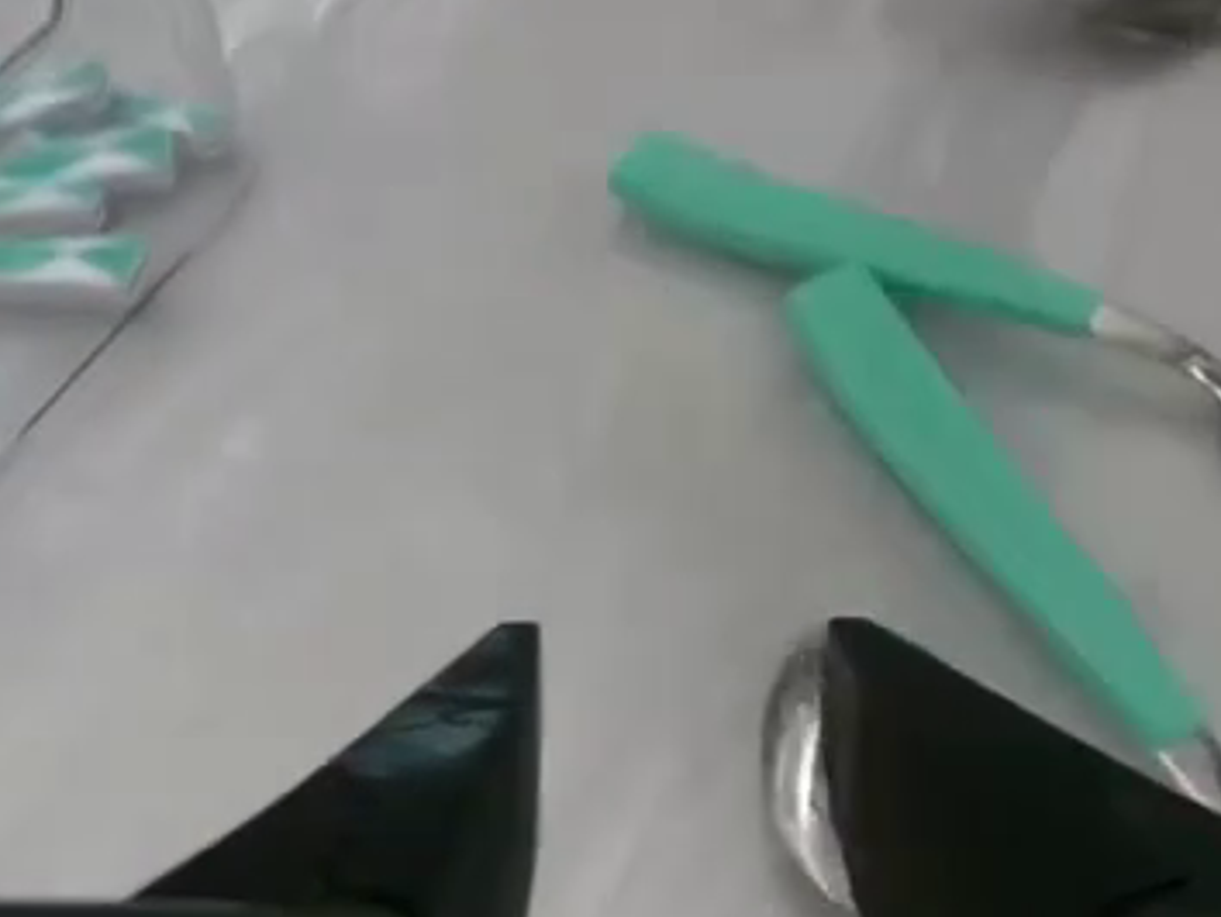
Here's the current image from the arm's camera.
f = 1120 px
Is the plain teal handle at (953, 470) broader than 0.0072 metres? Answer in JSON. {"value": true}
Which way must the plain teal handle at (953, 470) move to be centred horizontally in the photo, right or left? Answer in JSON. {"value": "left"}
